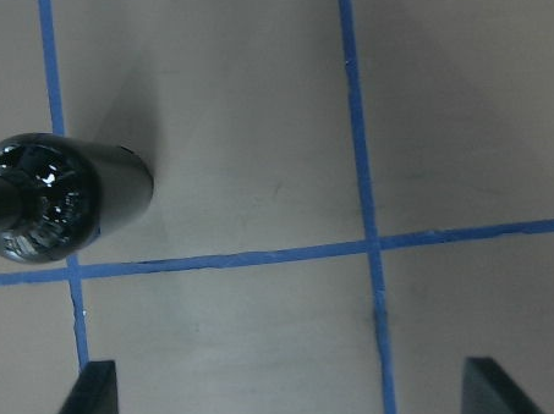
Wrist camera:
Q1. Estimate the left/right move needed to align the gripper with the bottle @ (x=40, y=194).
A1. 11.2 cm left

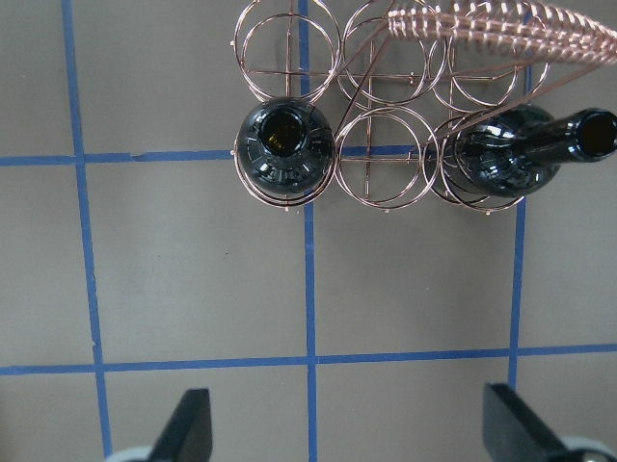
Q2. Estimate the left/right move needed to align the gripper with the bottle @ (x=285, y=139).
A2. 2.5 cm left

